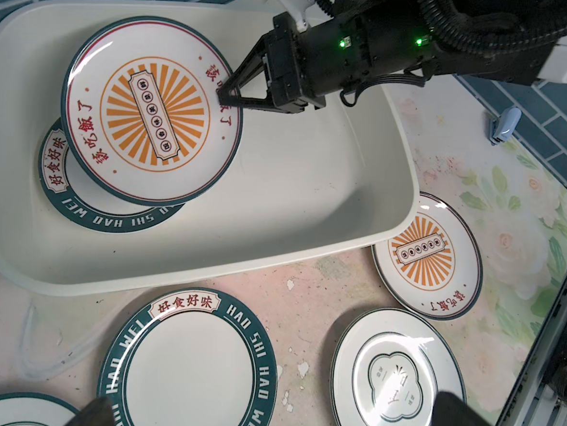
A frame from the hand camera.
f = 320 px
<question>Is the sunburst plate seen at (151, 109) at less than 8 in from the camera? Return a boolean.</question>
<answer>false</answer>
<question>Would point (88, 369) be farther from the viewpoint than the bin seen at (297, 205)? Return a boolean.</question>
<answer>false</answer>
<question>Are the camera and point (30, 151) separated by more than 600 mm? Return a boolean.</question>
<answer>false</answer>
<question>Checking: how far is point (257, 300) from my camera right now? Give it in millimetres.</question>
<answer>397 mm</answer>
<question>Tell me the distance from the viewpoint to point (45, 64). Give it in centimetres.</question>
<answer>37.9 cm</answer>
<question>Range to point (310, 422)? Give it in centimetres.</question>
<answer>36.5 cm</answer>
